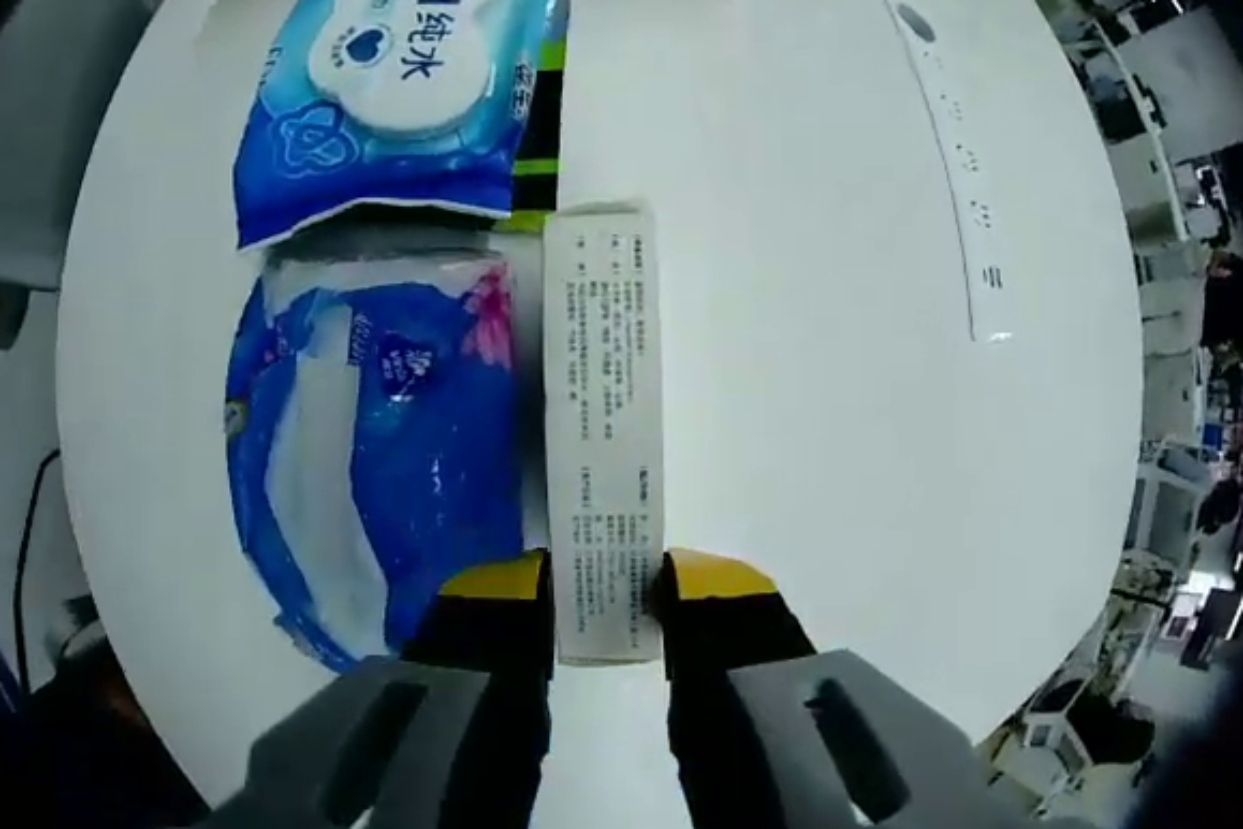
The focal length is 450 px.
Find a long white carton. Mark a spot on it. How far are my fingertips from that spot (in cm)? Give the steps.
Where the fingertips would meet: at (645, 539), depth ≈ 12.8 cm
Long white carton: at (606, 428), depth ≈ 10.2 cm
Ahead = object depth - fingertip depth = 10.2 - 12.8 = -2.6 cm
Right of the fingertips ≈ -1.2 cm
Down from the fingertips ≈ -3.9 cm
Straight-line distance = √(ahead² + right² + down²) = √((-2.6)² + (-1.2)² + (-3.9)²) = 4.8 cm
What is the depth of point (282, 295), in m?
0.116
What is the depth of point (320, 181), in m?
0.115
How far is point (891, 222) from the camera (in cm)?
19.7
